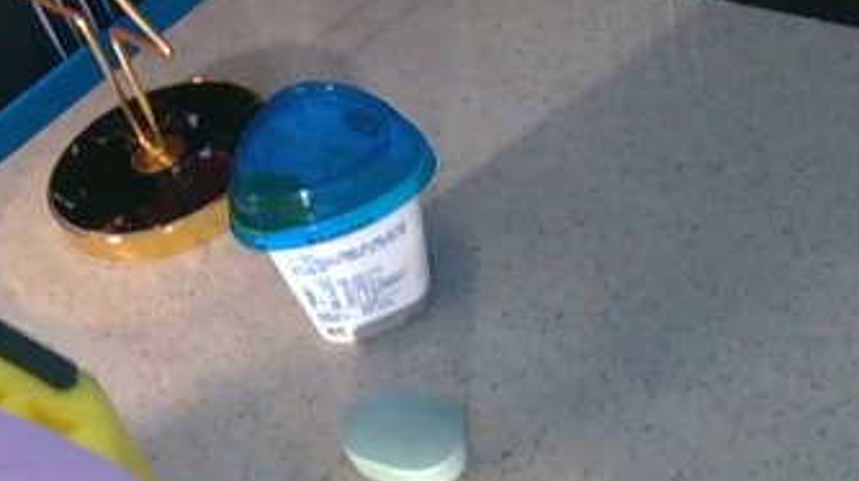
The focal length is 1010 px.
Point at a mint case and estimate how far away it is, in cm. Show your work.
Pixel: (402, 441)
Edges: (343, 441), (466, 441)
Span in the image = 466 - 343 = 123 px
True span ~ 5.6 cm
Distance = focal length * true span / span in the image = 1010 * 5.6 / 123 = 46.0 cm
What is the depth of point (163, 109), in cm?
68.0
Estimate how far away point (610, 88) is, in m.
0.605
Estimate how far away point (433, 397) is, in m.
0.492
